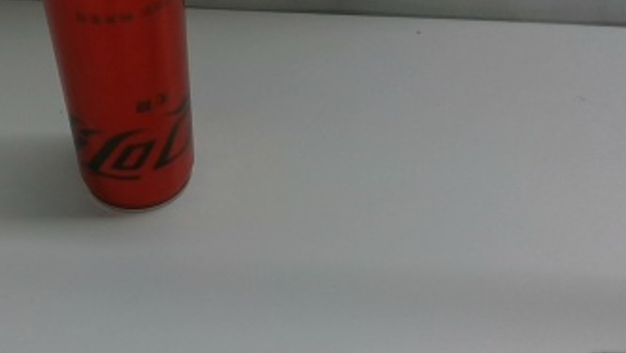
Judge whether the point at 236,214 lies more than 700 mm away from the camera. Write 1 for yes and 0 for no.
0
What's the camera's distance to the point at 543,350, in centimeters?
37.3 cm
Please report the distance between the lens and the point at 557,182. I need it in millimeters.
441 mm
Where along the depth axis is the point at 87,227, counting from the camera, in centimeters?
39.9 cm
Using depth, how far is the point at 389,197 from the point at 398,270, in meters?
0.044 m
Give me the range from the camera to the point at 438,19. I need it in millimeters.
557 mm
